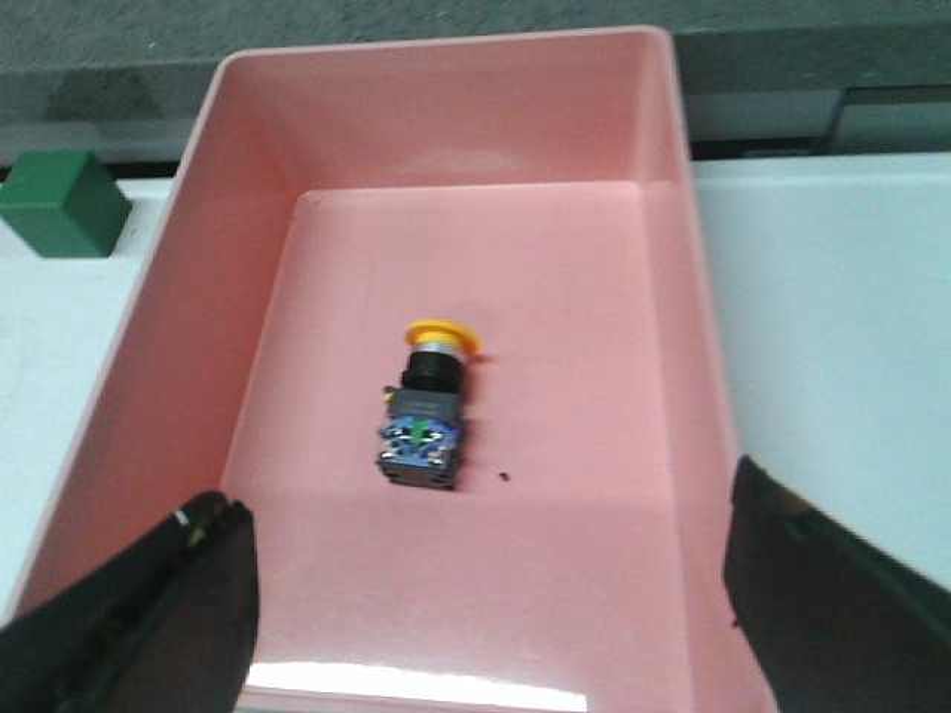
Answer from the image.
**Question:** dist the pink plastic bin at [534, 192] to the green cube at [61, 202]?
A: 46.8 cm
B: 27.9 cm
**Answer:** B

